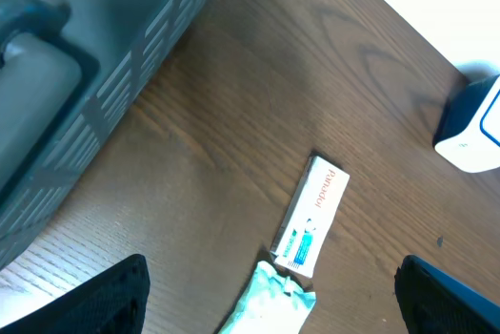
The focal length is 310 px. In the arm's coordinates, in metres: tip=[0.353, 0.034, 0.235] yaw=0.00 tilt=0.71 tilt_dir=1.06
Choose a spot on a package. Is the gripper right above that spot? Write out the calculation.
Package: at (312, 208)
Spot straight below the gripper: (176, 227)
Error right in the image ≈ 0.145 m
Error up in the image ≈ 0.021 m
Image right, in the arm's axes = (cos(yaw), sin(yaw)) = (cos(0.00), sin(0.00)) = (1.000, 0.000)
Image up, in the arm's axes = (-sin(yaw), cos(yaw)) = (0.000, 1.000)
Move = error right * image right + error up * image up = 0.145 * (1.000, 0.000) + 0.021 * (0.000, 1.000) = (0.145, 0.021) m
New position = tip + move = (0.353, 0.034) + (0.145, 0.021) = (0.498, 0.055) m
Length of the move = sqrt(0.145^2 + 0.021^2) = 0.147 m
Lined up (within 0.02 m)? 0.147 >= 0.02, so no
